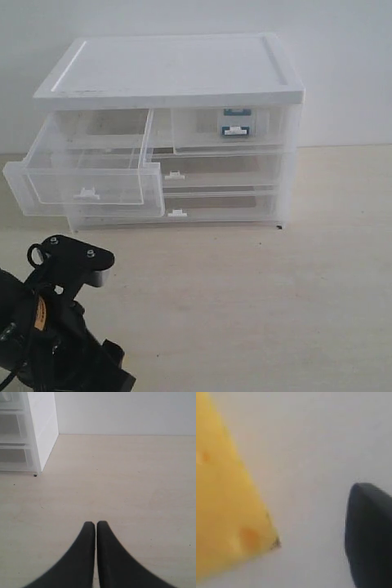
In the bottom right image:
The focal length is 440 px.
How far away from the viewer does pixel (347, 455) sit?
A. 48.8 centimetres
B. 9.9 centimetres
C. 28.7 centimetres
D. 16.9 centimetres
D. 16.9 centimetres
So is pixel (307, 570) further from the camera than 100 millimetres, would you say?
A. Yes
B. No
A. Yes
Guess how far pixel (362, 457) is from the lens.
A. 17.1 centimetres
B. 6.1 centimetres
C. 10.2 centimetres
A. 17.1 centimetres
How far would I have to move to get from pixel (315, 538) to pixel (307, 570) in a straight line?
1.2 centimetres
